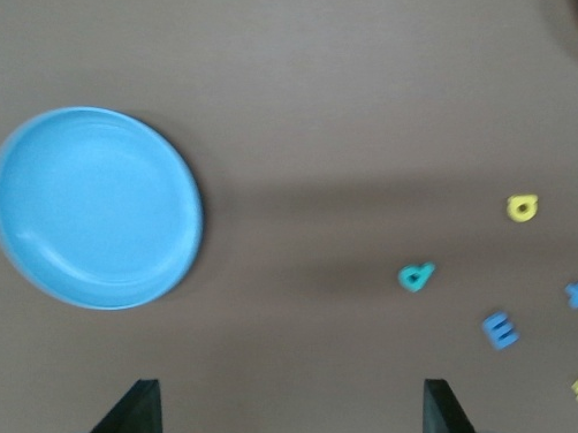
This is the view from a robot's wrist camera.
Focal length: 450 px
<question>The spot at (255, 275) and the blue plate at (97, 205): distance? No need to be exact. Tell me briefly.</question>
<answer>Just about 17 cm.</answer>
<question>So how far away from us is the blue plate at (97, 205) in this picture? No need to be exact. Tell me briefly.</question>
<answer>Somewhere near 45 cm.</answer>
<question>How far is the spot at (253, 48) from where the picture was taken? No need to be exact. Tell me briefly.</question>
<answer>About 41 cm.</answer>
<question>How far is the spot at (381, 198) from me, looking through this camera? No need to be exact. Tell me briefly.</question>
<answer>I'd say 44 cm.</answer>
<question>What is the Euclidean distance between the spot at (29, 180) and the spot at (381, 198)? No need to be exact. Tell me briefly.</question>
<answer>My estimate is 34 cm.</answer>
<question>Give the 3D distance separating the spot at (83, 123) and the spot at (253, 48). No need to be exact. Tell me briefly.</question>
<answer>Just about 17 cm.</answer>
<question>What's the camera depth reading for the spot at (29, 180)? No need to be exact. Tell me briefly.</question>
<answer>45 cm from the camera.</answer>
